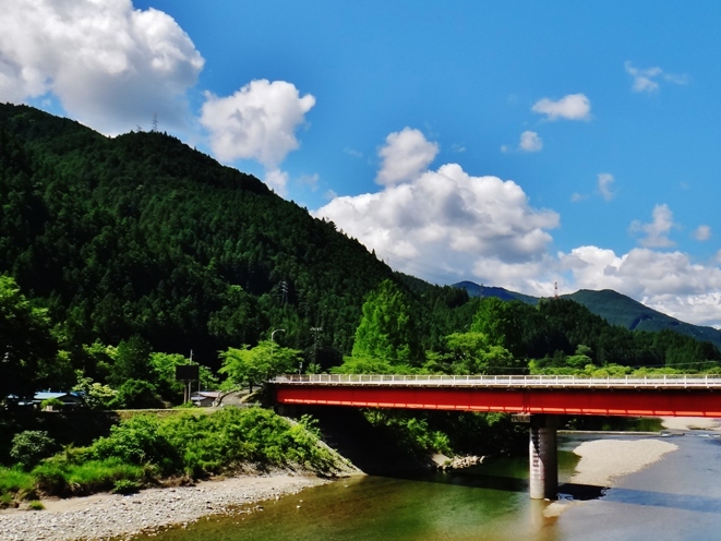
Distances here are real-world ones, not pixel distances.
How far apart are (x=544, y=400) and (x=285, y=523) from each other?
23645 millimetres

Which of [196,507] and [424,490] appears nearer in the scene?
[196,507]

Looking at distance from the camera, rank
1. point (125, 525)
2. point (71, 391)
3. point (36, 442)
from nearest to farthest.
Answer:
1. point (125, 525)
2. point (36, 442)
3. point (71, 391)

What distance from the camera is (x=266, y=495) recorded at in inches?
2139

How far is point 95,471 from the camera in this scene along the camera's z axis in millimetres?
50932

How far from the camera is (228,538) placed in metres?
41.1

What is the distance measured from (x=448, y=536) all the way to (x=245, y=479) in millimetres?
24037

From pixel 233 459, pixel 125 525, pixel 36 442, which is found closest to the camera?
pixel 125 525

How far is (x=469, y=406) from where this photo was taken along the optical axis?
2302 inches

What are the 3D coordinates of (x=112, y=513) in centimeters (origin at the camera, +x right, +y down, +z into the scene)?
(-1659, 1650, 4516)

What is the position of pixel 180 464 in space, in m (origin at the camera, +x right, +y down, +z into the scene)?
(-15.29, 16.75, 57.00)

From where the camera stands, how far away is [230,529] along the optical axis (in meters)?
43.4

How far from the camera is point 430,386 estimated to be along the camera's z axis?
6161 centimetres

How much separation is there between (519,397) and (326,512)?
19.2 metres

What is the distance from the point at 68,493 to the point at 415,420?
130ft

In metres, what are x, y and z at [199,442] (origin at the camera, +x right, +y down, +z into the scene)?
(-14.66, 15.91, 60.89)

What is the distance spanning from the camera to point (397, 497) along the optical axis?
54.4m

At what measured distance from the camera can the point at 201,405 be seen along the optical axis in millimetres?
77394

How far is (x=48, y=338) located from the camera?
57592 mm

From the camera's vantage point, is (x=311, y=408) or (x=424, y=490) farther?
(x=311, y=408)

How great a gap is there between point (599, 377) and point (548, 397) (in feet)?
15.2

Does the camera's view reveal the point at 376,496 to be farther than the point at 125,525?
Yes

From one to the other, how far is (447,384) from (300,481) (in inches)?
647
